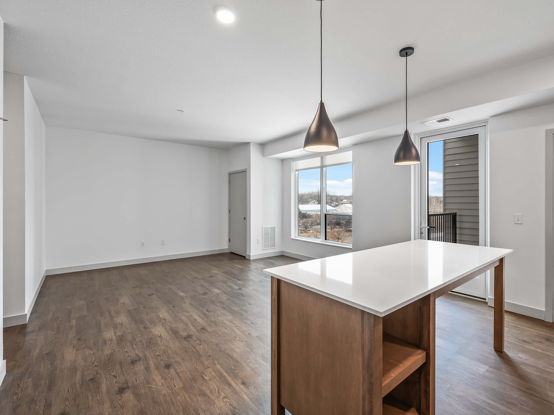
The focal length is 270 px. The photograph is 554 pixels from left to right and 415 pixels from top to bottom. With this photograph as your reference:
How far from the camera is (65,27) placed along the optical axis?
220 cm

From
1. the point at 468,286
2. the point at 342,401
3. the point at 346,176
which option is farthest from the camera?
the point at 346,176

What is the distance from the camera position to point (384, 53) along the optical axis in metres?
2.42

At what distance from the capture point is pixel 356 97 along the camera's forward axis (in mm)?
3464

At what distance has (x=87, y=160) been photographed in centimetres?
539

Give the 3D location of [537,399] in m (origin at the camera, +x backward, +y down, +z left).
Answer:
(-1.70, 1.25, -1.69)

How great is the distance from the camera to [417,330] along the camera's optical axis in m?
1.52

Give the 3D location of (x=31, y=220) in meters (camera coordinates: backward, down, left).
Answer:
(-3.47, 0.16, 3.01)

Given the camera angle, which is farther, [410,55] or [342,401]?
[410,55]

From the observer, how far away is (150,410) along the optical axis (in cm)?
173

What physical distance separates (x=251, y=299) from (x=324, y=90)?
284 cm

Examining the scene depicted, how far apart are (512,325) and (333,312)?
8.89 feet

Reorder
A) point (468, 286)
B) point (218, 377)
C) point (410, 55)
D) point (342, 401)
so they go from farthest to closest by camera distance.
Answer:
1. point (468, 286)
2. point (410, 55)
3. point (218, 377)
4. point (342, 401)

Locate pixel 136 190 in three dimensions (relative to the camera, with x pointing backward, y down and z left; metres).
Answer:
(-5.92, -0.37, 2.97)

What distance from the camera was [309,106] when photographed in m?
3.81

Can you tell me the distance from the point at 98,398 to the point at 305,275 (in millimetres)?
1632

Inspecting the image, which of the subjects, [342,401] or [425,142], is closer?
[342,401]

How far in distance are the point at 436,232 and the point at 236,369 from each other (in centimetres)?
332

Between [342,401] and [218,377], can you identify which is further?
[218,377]

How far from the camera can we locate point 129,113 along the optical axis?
13.9 feet

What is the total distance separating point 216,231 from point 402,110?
5048mm

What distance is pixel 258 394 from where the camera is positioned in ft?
6.09

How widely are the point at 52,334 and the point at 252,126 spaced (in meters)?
3.86
